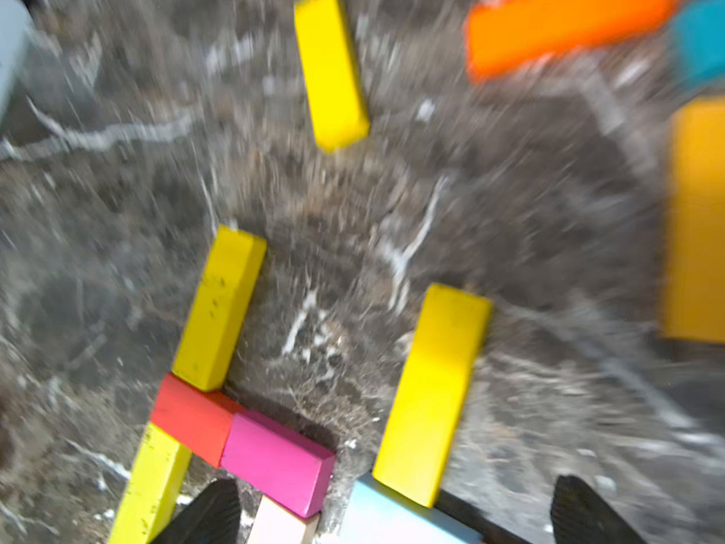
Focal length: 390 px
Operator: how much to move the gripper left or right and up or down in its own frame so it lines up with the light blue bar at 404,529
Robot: 0.006 metres to the right, then 0.087 metres down
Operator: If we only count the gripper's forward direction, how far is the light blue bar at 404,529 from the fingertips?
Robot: roughly 0.047 metres
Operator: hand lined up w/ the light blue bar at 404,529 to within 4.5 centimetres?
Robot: no
